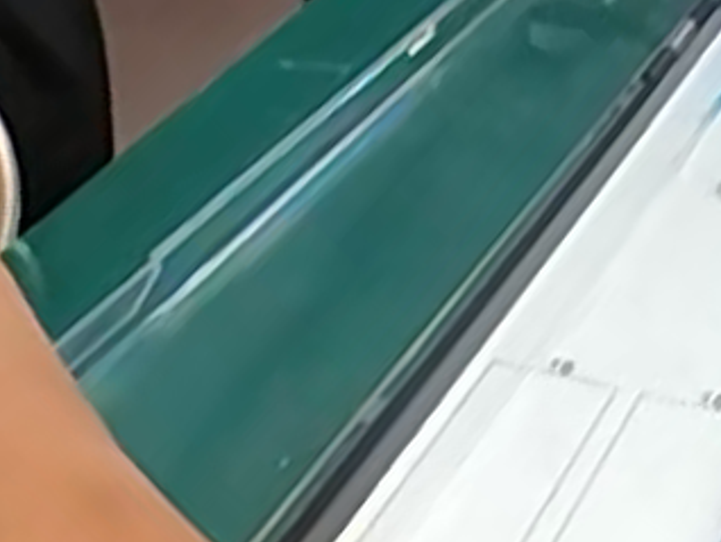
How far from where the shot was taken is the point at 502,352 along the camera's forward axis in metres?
0.228

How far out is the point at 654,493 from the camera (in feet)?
0.653

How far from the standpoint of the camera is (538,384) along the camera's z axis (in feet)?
0.733

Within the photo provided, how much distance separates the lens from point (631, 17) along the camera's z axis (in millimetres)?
367

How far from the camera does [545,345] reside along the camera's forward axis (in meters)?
0.229

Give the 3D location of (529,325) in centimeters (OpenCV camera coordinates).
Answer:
(2.6, 0.9, 23.2)

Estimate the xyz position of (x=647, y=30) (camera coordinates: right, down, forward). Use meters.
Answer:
(0.071, -0.059, 0.364)

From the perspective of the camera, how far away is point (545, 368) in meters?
0.225

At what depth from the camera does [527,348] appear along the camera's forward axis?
0.228 metres

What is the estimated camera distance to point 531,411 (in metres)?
0.219

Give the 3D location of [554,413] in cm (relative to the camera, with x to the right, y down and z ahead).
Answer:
(2.8, 2.1, 21.8)

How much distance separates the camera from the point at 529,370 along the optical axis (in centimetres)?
22.5
